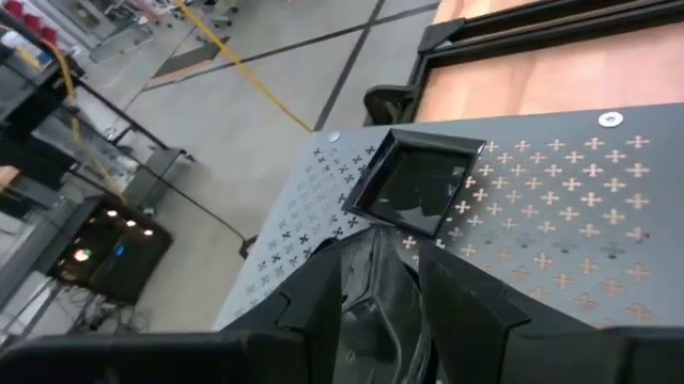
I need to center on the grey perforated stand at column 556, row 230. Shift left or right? Right, that's it.
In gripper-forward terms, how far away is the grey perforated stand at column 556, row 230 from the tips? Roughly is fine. 4 centimeters along the approach axis.
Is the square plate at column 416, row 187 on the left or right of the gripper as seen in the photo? Hmm, right.
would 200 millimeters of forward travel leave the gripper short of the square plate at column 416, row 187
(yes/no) no
